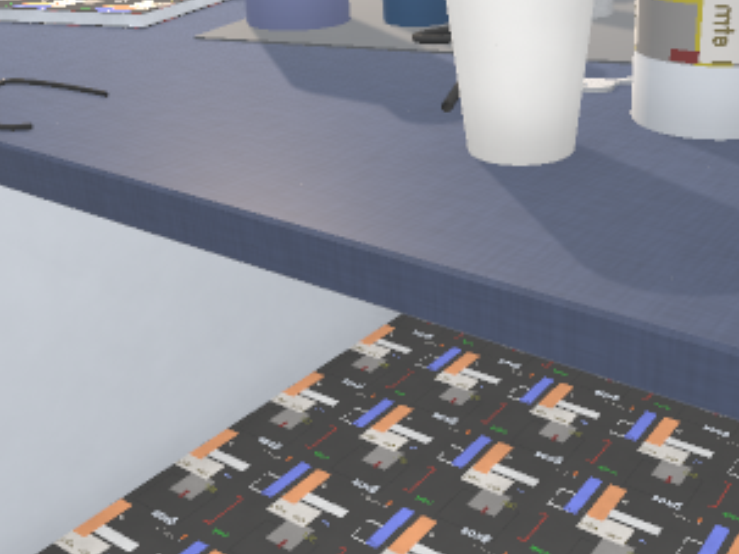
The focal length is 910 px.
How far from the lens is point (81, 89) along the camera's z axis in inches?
24.39

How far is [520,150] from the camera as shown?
0.444 metres

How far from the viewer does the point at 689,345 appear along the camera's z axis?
290 mm

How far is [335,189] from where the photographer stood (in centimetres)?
43.5

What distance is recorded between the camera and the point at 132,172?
0.475 metres
